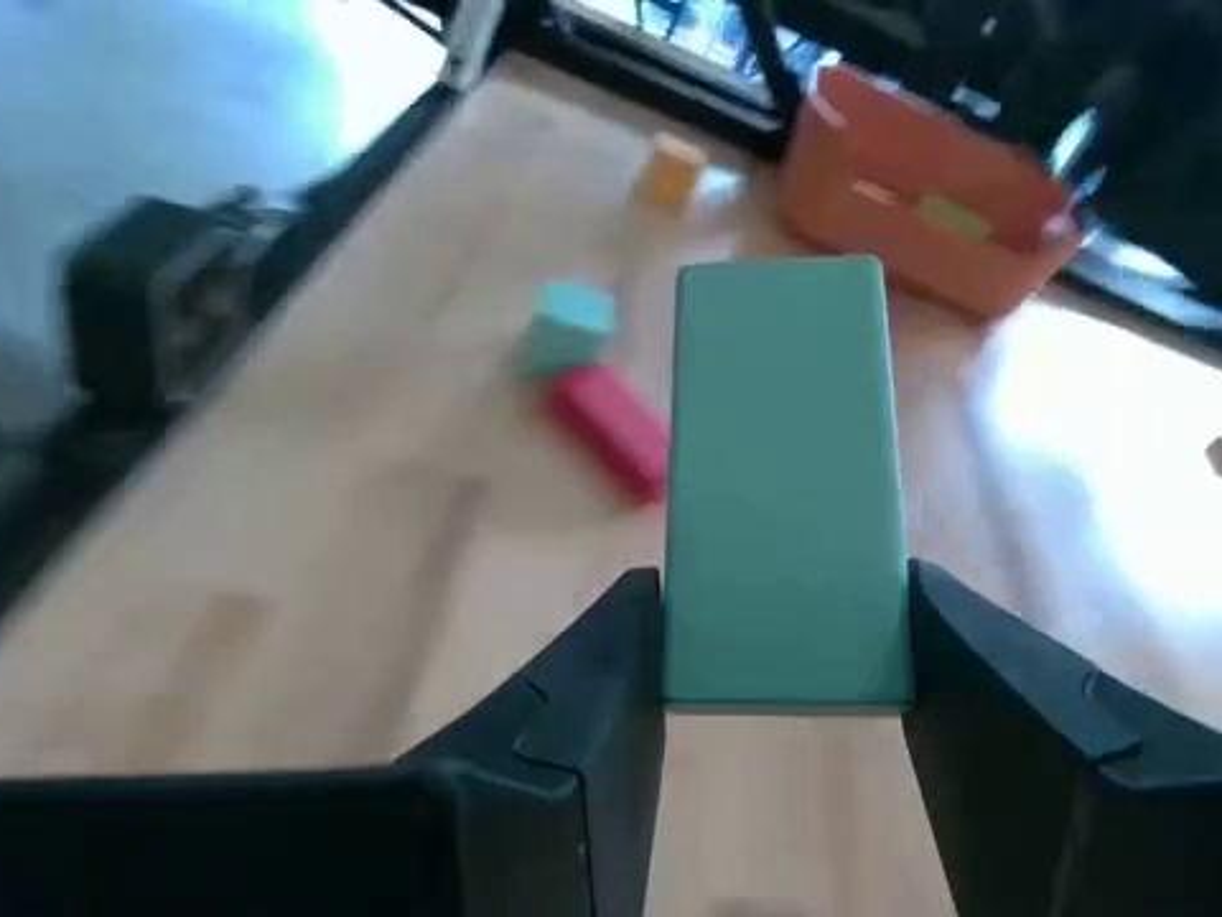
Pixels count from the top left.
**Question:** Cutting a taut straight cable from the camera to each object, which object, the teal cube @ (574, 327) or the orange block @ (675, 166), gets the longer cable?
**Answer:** The orange block

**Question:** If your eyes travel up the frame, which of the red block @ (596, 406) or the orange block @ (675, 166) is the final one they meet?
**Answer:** The orange block

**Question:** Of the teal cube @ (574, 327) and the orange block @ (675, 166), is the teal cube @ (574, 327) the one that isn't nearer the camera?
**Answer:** No

